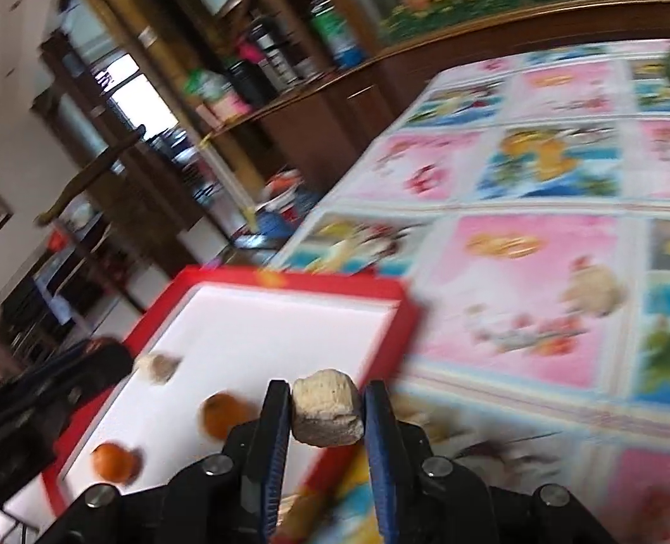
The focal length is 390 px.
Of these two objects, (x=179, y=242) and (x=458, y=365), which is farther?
(x=179, y=242)

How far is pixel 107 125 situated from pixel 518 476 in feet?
12.738

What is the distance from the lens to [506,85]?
42.9 centimetres

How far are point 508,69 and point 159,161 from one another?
11.764ft

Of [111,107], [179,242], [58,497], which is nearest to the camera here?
[58,497]

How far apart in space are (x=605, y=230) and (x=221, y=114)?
1.952 m

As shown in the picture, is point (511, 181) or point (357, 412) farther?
point (511, 181)

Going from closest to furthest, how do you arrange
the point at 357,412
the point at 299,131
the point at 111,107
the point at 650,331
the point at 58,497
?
1. the point at 357,412
2. the point at 650,331
3. the point at 58,497
4. the point at 299,131
5. the point at 111,107

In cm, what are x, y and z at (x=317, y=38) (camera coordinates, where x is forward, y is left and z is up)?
(135.9, 6.3, 93.7)

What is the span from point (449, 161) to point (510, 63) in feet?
0.844

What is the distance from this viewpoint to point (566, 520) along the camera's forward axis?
2.01 inches

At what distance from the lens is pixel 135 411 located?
0.948 ft

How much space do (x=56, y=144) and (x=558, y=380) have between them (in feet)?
17.638

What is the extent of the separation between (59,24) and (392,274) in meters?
3.914

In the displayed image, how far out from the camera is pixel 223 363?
0.283 meters

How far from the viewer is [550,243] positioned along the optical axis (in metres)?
0.222

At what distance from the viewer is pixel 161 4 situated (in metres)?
1.607

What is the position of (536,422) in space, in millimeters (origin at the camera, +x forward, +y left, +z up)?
(150, -92, -67)

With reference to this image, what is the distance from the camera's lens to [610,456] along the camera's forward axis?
118 millimetres

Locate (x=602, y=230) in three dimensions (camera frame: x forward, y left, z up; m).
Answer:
(0.205, -0.170, 0.029)

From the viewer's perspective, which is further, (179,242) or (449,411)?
(179,242)

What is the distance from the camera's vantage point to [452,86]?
0.508 metres

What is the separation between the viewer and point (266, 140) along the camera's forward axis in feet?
7.002
